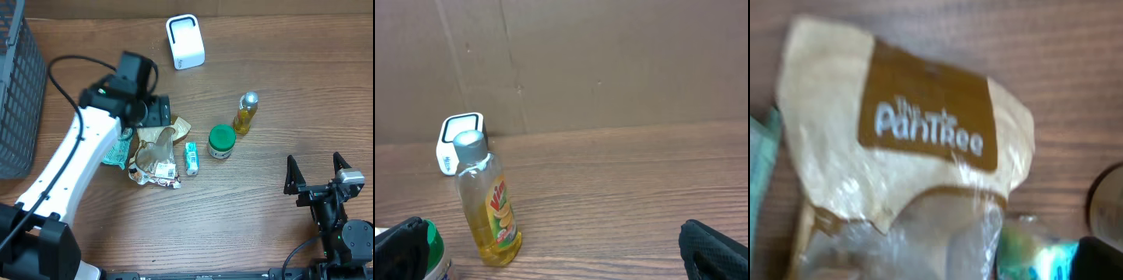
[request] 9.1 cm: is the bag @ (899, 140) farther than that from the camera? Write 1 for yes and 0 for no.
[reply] 1
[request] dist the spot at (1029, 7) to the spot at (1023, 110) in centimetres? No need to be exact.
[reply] Close to 7 cm.
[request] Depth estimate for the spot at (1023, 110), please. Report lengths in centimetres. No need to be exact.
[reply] Somewhere near 23 cm.
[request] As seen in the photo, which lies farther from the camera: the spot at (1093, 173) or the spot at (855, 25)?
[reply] My answer is the spot at (1093, 173).
